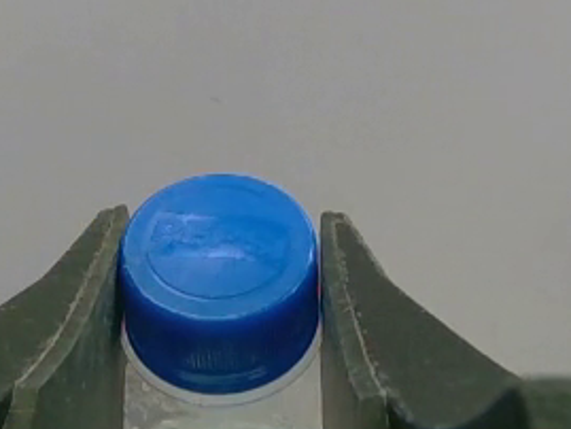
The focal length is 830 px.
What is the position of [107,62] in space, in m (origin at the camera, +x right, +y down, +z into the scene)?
(-0.121, -0.103, 0.555)

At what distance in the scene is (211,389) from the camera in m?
0.124

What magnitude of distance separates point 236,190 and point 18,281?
50.8 cm

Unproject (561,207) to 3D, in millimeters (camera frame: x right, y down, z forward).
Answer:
(234, -7, 712)

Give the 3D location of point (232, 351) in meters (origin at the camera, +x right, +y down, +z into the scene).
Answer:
(-0.008, 0.019, 0.120)

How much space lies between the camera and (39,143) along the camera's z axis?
0.565m

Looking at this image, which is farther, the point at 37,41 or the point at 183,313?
the point at 37,41

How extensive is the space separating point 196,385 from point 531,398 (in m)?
0.090

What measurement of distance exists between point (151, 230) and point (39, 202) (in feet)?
1.576

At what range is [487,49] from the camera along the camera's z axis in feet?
2.057

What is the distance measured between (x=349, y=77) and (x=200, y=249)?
0.498m

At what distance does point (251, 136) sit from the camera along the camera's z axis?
608mm

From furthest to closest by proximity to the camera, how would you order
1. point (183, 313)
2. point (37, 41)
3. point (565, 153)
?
point (565, 153) → point (37, 41) → point (183, 313)

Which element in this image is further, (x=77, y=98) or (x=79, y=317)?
(x=77, y=98)

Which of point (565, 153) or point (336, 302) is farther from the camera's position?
point (565, 153)

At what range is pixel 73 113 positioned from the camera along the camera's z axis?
564 mm

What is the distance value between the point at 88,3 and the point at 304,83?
164mm

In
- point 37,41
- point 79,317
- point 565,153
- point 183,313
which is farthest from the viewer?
point 565,153

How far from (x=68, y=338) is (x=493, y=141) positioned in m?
0.607

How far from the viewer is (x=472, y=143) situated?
66.0 centimetres

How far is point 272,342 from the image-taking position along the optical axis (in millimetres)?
122

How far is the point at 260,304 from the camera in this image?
0.390 ft

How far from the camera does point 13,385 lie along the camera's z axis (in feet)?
0.251
